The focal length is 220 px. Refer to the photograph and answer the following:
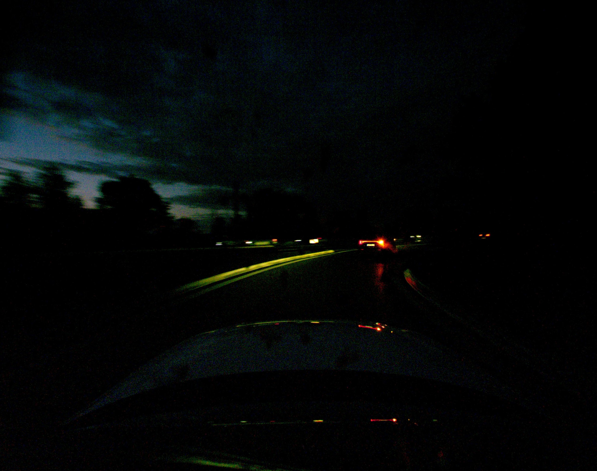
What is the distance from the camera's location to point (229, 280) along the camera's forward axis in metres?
7.66

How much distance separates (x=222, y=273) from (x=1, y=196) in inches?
1662

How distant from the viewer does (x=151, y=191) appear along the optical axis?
1513 inches

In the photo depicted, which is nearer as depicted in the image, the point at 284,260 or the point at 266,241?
the point at 284,260

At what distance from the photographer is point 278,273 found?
9.05 metres

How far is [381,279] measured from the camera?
788 cm

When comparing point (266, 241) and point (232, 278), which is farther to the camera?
point (266, 241)

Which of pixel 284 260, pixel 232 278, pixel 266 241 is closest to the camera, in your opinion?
pixel 232 278

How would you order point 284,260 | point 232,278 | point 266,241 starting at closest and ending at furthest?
point 232,278 → point 284,260 → point 266,241

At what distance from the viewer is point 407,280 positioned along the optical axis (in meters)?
7.60

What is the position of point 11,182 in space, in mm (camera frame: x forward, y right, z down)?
(30647, -39994, -6990)

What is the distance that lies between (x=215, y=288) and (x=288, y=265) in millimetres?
5248

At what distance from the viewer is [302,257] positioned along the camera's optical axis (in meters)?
14.8

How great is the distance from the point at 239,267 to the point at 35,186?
43.3 meters

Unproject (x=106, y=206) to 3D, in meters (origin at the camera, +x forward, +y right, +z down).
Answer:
(35.82, -31.37, -4.37)

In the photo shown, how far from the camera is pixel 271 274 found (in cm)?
887

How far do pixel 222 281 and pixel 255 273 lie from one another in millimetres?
1734

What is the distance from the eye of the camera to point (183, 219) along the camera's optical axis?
1933 inches

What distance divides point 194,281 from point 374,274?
6511mm

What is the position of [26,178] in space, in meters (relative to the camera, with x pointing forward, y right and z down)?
(32.55, -40.31, -7.98)

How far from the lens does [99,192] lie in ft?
115

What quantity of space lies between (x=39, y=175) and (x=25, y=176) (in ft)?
5.45
